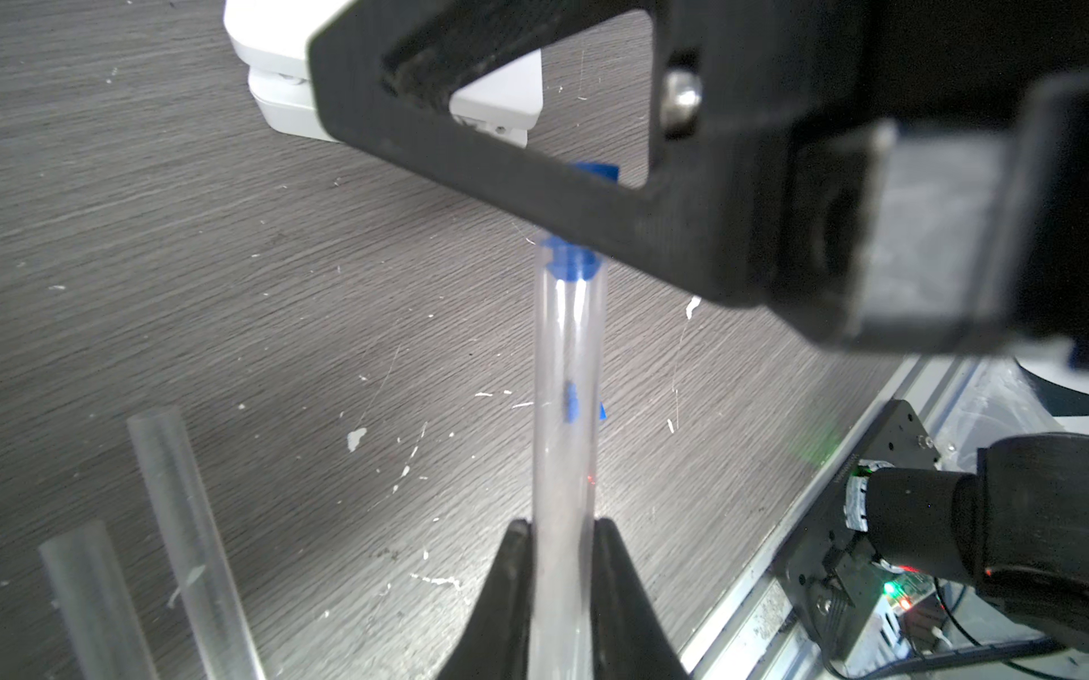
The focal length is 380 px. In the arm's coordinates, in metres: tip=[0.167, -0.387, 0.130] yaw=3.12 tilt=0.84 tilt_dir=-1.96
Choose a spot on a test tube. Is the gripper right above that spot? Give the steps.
Test tube: pixel (156, 428)
Spot straight below the gripper: (549, 545)
Gap right in the picture: about -0.131 m
Gap up in the picture: about 0.031 m
Picture right, in the arm's axes = (cos(yaw), sin(yaw)) = (cos(3.12), sin(3.12)) = (-1.000, 0.022)
Picture up, in the arm's axes = (-sin(yaw), cos(yaw)) = (-0.022, -1.000)
Move = gap right * picture right + gap up * picture up = -0.131 * (-1.000, 0.022) + 0.031 * (-0.022, -1.000) = (0.130, -0.034) m
New position = tip + move = (0.167, -0.387) + (0.130, -0.034) = (0.297, -0.421) m
Distance to move = sqrt(0.130^2 + (-0.034)^2) = 0.134 m
Lined up (within 0.02 m)? 0.134 >= 0.02, so no
